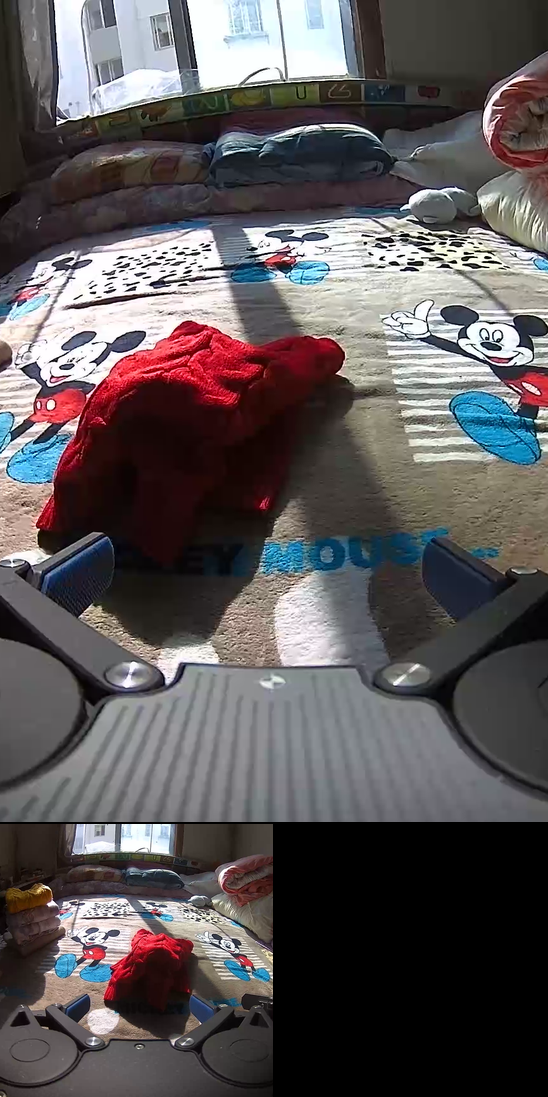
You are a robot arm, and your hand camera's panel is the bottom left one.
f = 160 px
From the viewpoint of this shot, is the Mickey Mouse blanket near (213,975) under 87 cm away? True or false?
true
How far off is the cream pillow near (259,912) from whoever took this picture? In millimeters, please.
roughly 709 mm
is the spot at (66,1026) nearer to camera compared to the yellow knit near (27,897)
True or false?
true
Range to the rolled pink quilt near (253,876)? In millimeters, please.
roughly 735 mm
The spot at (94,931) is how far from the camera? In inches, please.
roughly 27.2 in
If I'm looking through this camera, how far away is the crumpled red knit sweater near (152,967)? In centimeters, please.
roughly 38.3 cm
